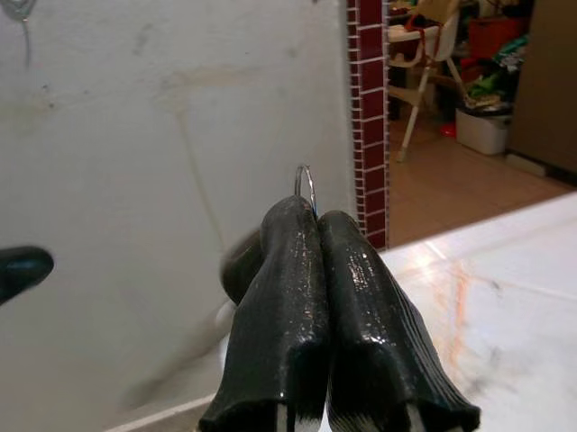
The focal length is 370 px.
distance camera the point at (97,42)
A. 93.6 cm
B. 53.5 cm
B

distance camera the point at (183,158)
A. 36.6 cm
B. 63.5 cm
B

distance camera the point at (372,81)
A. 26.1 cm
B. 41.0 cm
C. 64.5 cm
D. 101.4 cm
C

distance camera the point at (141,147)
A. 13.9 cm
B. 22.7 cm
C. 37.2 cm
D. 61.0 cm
D

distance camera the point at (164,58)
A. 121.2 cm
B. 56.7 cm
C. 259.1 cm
B

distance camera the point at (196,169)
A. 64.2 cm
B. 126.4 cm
A

